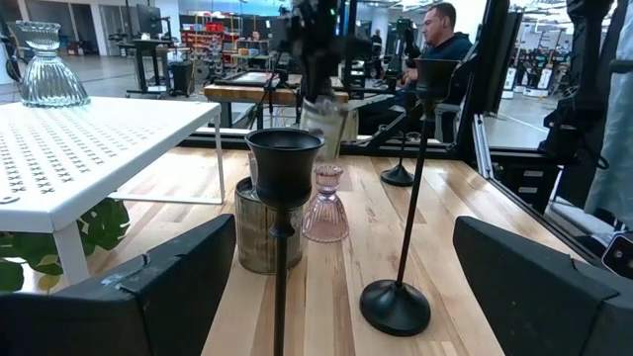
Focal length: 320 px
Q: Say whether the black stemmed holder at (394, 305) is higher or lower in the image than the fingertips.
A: lower
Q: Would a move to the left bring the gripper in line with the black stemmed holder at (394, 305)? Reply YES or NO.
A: NO
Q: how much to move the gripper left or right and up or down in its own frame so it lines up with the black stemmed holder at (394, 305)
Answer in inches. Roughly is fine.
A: 2in right, 6in down
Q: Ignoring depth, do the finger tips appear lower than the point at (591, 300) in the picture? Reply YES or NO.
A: NO
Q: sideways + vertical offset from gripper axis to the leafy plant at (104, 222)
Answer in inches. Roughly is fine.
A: 9in left, 4in down
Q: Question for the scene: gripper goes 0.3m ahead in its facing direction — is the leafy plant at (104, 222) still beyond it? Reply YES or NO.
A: NO
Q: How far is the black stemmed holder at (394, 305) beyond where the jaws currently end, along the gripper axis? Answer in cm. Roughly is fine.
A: approx. 15cm
